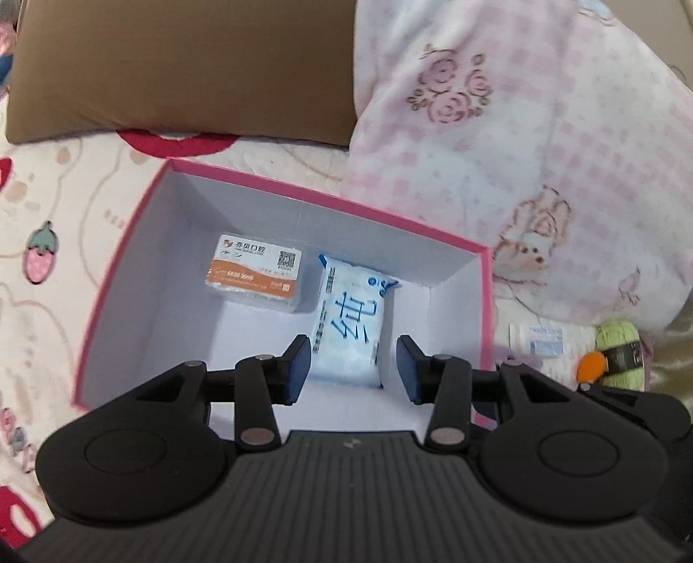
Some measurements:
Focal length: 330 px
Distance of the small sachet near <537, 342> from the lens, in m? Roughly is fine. 0.35 metres.
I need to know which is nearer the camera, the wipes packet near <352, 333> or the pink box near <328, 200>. The pink box.
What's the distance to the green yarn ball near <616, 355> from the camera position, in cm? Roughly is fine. 35 centimetres.
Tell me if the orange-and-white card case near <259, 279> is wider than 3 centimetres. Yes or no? Yes.
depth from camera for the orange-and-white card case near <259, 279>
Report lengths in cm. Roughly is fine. 28 centimetres.
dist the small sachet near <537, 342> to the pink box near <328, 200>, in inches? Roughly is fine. 12 inches.
